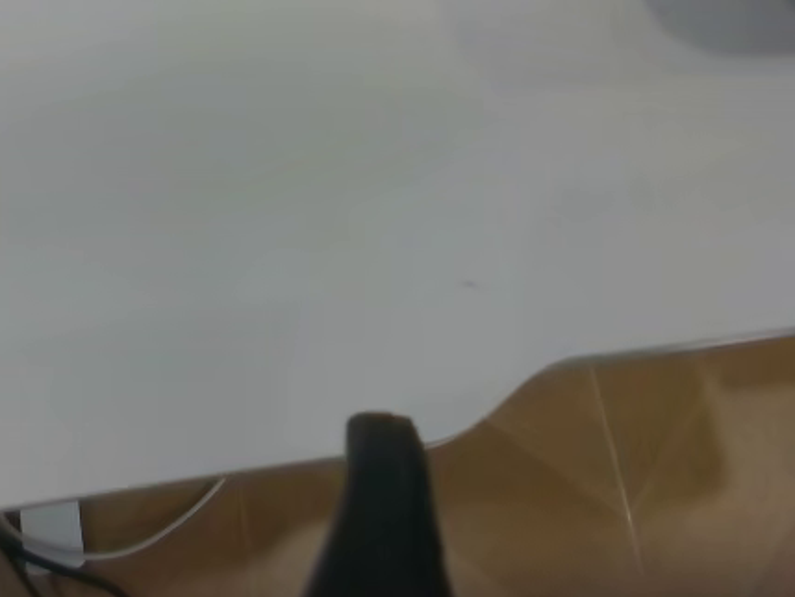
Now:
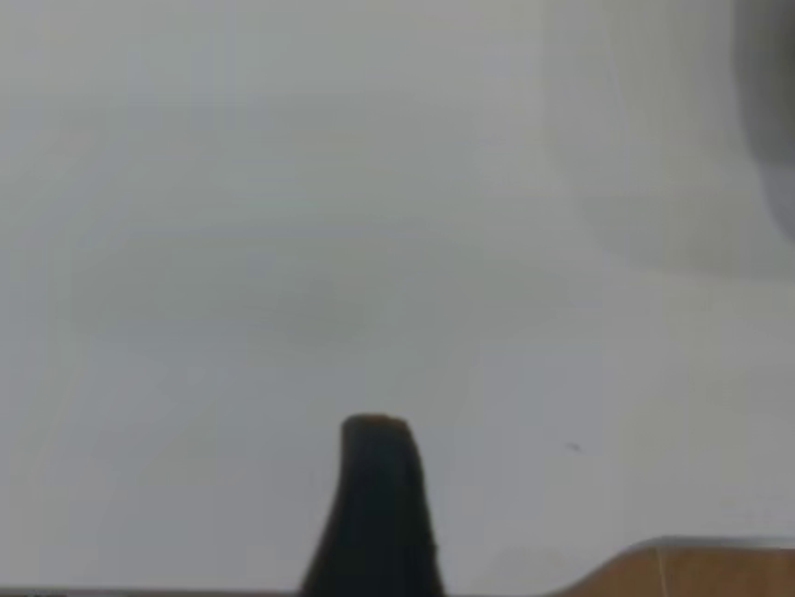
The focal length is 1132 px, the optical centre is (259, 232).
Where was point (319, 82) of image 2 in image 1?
out of view
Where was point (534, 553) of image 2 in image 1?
[444, 394]
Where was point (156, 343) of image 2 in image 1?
[31, 246]
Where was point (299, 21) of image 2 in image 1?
out of view
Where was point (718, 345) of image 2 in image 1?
[604, 154]
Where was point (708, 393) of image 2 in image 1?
[599, 205]
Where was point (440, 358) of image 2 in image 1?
[327, 214]
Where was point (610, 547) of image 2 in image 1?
[517, 376]
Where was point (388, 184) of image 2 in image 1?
[250, 35]
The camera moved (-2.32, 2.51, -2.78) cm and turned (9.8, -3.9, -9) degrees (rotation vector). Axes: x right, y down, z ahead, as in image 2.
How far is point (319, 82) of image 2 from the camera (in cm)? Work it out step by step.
Match in image 1: out of view, so can't triangulate
Estimated depth ≈ 55.9 cm
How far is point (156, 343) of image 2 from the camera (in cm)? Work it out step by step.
Match in image 1: (31, 246)
Lens distortion: small
With the camera's turn undone = (31, 246) rotated by (-9.8, 3.9, 9) degrees = (93, 410)
Parallax in y = 410 - 343 = 67 px
Pixels from centre = 410 - 232 = 178 px
Depth = (focal length × move down - pixels from centre × move ahead) / parallax = (1132 × 2.51 - 178 × (-2.78)) / 67 = (2841.32 - (-494.84)) / 67 = 3336.16 / 67 = 49.8 cm
